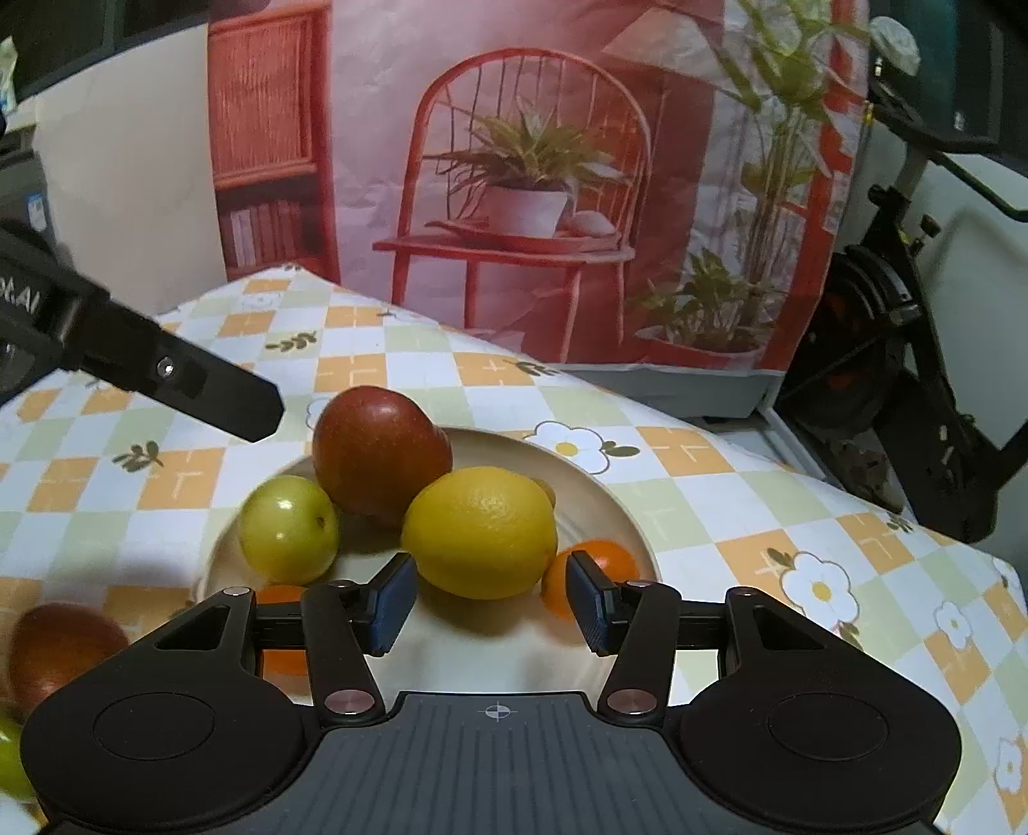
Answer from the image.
**Sliding the pale green apple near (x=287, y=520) toward the lemon? Push it right or left, as the camera sees it?**
Right

**Suppose the lemon and the pale green apple swapped positions. From the camera's view, which side of the pale green apple would the lemon sit on, left or right?**
Left

